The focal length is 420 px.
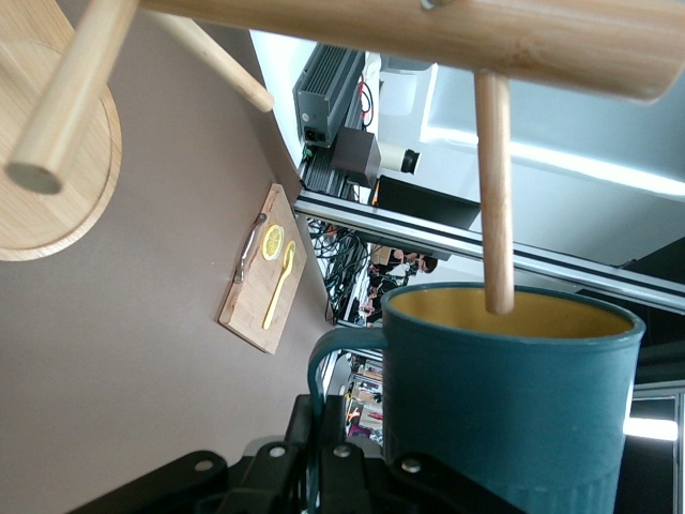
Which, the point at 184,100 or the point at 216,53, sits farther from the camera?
the point at 184,100

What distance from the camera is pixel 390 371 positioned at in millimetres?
130

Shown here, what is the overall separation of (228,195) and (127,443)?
305 mm

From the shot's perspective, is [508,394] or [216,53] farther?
[216,53]

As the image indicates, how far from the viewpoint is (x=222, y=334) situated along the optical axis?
0.626 meters

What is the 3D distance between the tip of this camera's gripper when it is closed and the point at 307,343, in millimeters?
1239

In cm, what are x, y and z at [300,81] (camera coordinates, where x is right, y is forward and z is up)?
(-7.4, 66.6, 29.0)

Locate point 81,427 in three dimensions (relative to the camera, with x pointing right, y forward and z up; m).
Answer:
(-0.232, 0.361, -0.146)

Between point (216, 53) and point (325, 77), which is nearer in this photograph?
point (216, 53)

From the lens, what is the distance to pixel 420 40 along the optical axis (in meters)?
0.109

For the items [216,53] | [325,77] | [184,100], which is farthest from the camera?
[325,77]

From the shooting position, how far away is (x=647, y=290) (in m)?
0.715

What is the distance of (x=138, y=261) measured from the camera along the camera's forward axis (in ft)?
1.251

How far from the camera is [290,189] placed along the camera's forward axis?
0.727m

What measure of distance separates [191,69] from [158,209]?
13.4cm

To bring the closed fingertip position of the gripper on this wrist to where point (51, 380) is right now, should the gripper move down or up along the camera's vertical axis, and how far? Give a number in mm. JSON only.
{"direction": "down", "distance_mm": 29}

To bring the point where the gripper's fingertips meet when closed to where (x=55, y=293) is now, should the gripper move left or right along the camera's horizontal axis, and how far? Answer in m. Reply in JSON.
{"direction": "left", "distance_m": 0.199}

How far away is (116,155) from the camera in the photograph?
0.305 meters

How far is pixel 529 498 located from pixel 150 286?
0.391m

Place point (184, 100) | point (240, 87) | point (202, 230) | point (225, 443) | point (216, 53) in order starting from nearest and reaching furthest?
point (216, 53) → point (240, 87) → point (184, 100) → point (202, 230) → point (225, 443)

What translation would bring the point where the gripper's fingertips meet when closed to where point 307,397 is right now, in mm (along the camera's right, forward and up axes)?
(-4, -8, 11)

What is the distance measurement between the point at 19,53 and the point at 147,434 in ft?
1.331

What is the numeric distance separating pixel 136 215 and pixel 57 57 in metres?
0.143

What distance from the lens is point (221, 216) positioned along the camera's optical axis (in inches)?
20.57

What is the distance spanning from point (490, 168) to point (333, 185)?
783mm

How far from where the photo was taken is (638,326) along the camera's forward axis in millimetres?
114

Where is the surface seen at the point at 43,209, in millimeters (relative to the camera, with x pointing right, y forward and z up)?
(-191, 259, 33)
